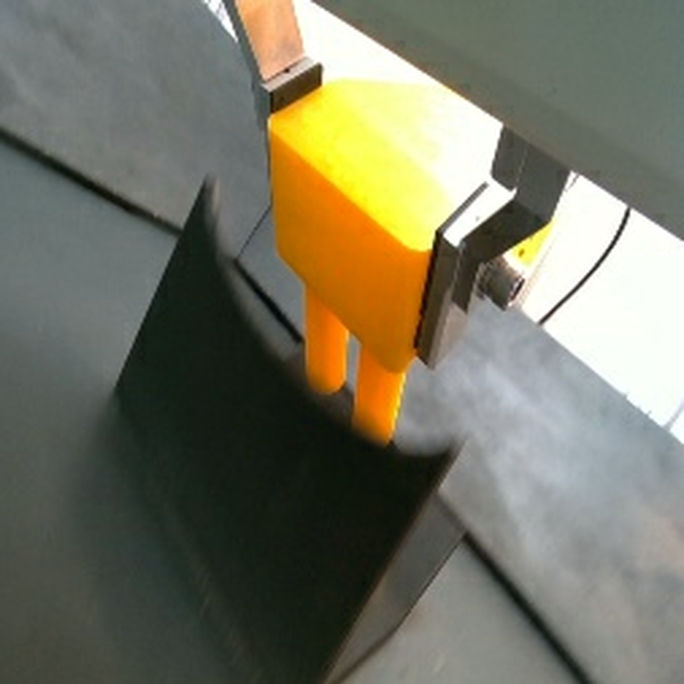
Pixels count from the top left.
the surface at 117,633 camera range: 4 inches
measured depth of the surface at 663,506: 13 inches
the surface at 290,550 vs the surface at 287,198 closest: The surface at 290,550
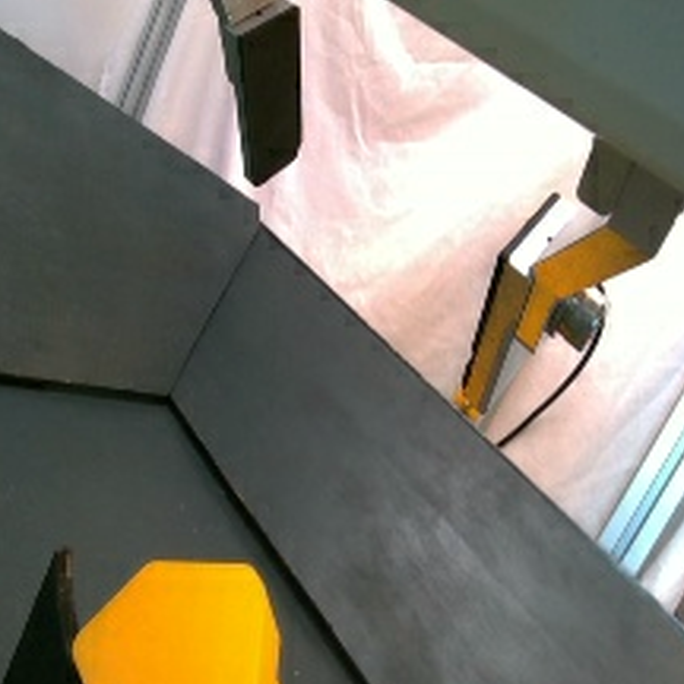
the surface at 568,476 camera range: 20 inches
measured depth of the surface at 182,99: 36 inches
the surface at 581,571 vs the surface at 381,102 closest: The surface at 581,571
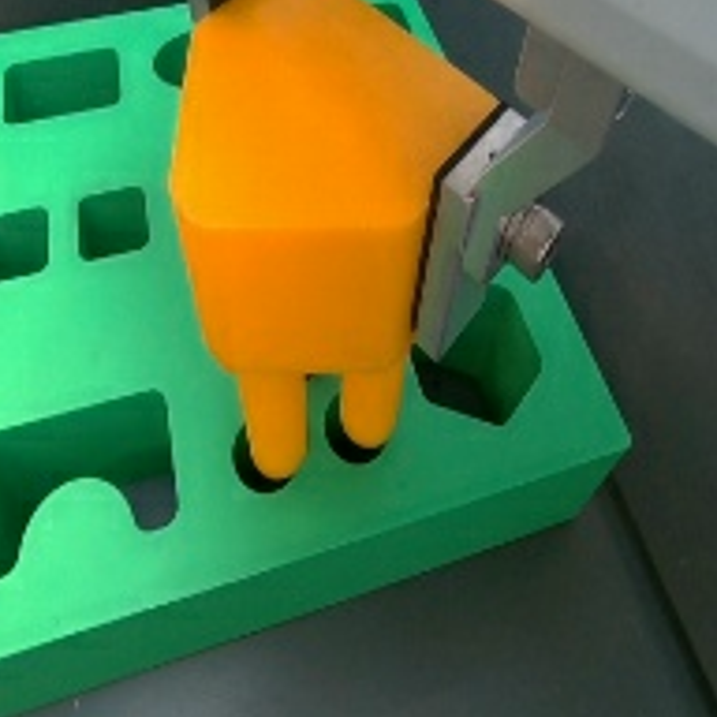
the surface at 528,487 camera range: 8 inches
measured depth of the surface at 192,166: 4 inches
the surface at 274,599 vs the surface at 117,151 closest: The surface at 274,599
